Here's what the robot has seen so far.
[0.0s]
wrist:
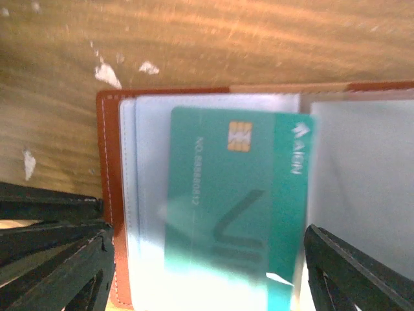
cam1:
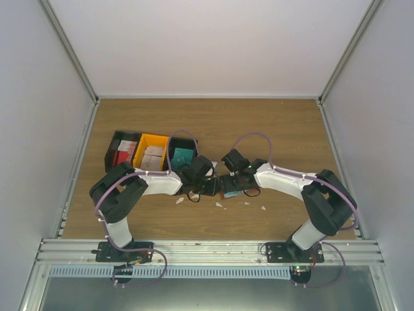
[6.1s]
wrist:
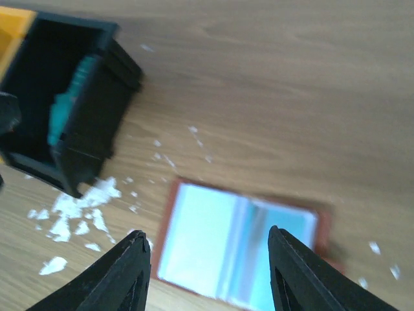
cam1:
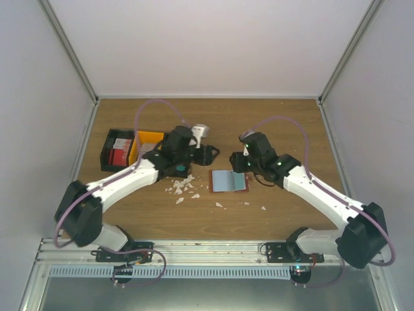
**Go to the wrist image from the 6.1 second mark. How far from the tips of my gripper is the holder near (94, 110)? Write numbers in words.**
nine inches

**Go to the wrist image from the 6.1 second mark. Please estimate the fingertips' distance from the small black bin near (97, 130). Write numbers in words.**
nine inches

